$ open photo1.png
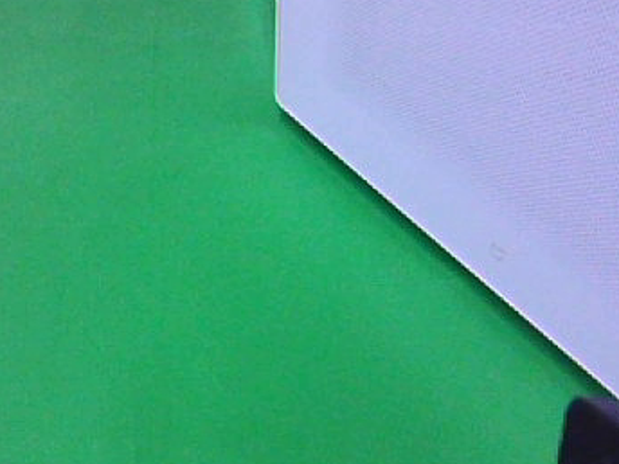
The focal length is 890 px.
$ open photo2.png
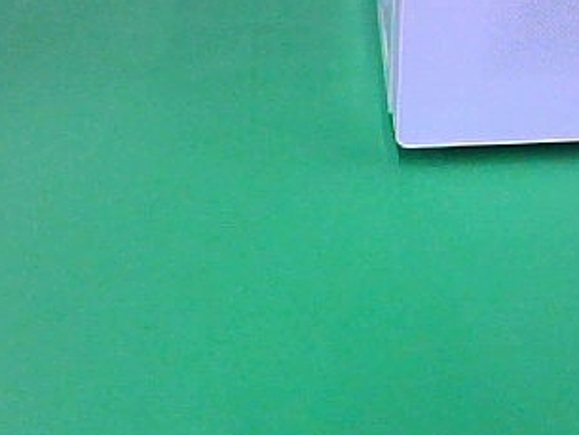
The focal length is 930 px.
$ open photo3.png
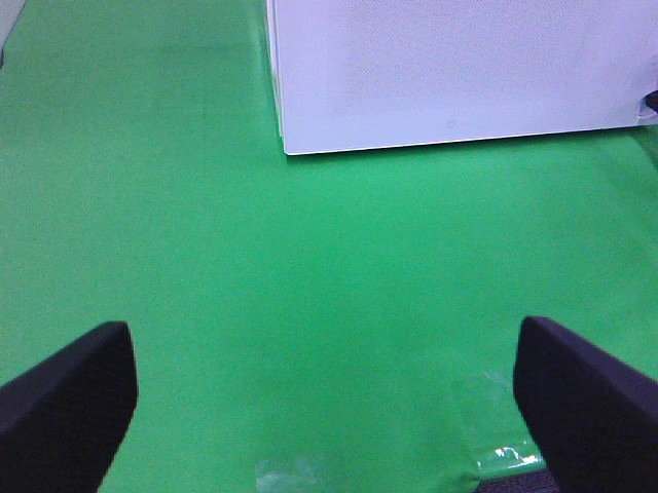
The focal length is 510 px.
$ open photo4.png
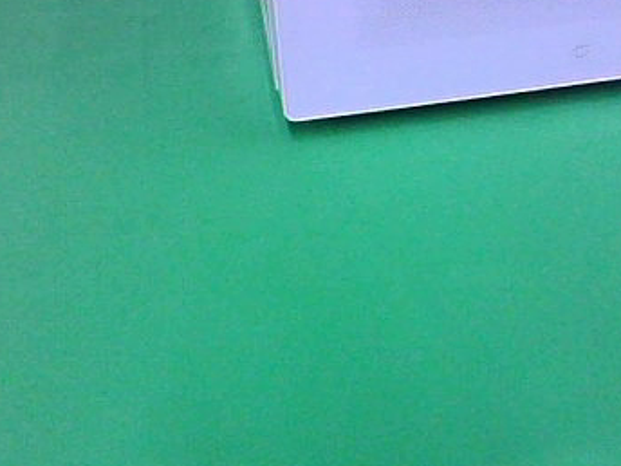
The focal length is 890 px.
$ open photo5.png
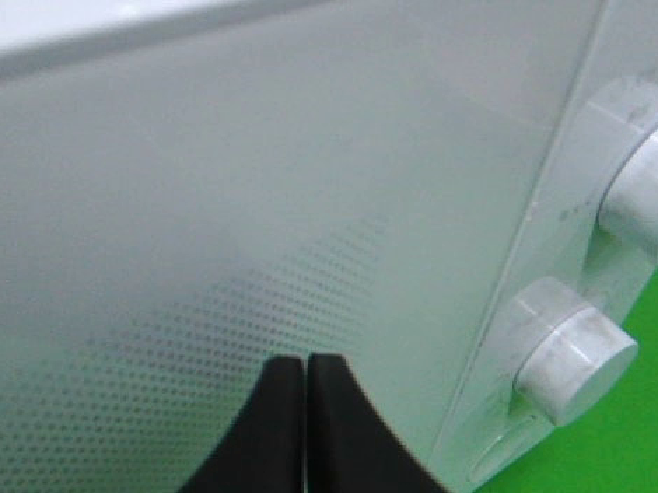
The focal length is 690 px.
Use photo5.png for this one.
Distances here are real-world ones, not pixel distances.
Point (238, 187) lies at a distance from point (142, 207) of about 1.7 centimeters.
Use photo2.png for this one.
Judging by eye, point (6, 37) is 69.2 centimeters from the camera.
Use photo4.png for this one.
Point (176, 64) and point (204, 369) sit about 26.3 centimeters from each other.
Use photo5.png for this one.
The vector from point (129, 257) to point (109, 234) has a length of 0.6 centimeters.
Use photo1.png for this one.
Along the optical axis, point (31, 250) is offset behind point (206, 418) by 7.0 centimeters.
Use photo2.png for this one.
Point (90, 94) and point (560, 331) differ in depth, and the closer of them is point (560, 331).
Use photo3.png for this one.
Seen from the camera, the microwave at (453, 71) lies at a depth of 49.6 centimeters.
